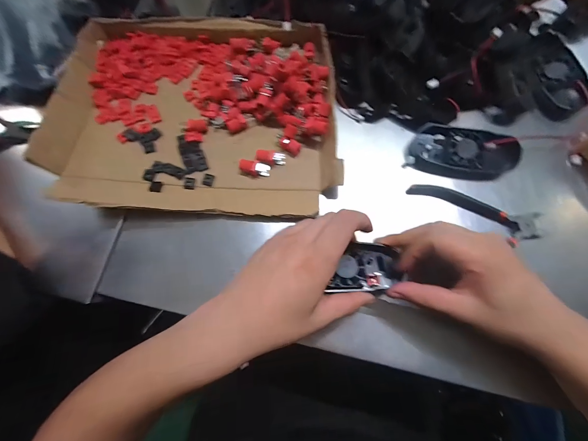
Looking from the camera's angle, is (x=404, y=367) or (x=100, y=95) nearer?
(x=404, y=367)

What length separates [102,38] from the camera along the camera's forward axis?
344 millimetres

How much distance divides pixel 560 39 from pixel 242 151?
1.449 feet

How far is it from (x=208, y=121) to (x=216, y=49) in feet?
0.383

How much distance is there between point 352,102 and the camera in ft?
1.105

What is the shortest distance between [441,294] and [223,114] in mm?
307

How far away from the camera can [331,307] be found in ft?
0.701

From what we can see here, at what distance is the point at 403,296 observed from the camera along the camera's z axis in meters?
0.227

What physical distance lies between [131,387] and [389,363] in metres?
0.231

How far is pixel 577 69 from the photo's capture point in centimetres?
31.3

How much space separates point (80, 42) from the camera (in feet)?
1.090

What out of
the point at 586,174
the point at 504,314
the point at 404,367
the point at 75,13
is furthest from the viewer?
the point at 75,13

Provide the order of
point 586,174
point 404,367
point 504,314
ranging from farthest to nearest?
point 586,174
point 404,367
point 504,314

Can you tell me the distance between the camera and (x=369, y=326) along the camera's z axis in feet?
0.864

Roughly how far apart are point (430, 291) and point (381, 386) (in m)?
0.425

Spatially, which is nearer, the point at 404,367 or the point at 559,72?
the point at 404,367

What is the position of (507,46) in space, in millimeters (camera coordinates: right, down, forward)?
(250, -204, 296)

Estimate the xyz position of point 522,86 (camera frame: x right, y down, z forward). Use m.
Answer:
(0.277, -0.163, 0.308)

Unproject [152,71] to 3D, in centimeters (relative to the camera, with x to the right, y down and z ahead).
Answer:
(-19.2, -20.2, 34.4)

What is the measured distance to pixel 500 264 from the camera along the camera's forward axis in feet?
0.645

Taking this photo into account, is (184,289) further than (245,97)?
Yes

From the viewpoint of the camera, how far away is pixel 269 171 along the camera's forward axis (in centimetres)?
30.4

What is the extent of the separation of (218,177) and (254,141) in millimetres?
66
